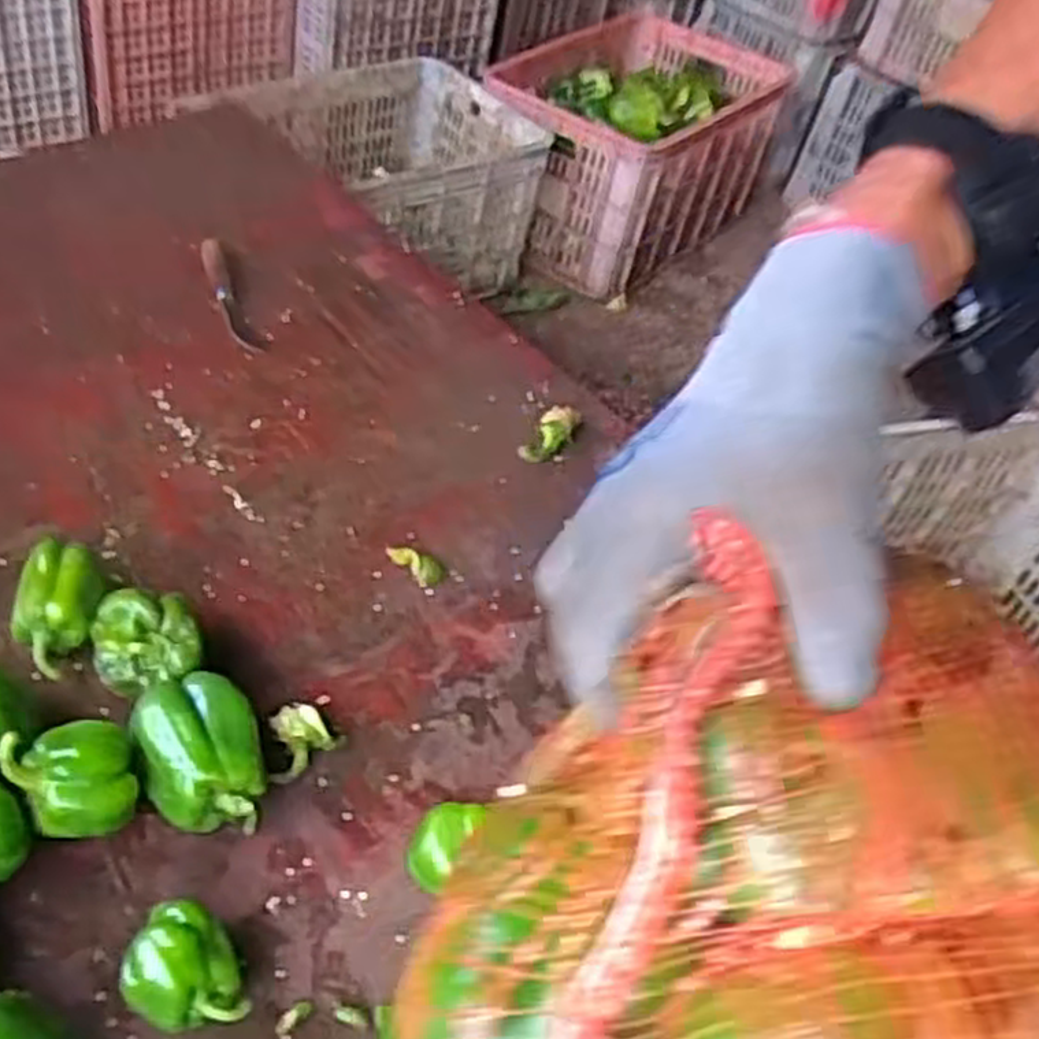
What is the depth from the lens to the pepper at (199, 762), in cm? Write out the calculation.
Opposite edges: (198, 670), (198, 834)
True size across the line of sight ≈ 10.6 cm
Size in the image = 834 − 670 = 164 px
Focal length ≈ 1060 px
Depth = focal length × true size ÷ size in the image = 1060 × 10.6 ÷ 164 = 68.5 cm
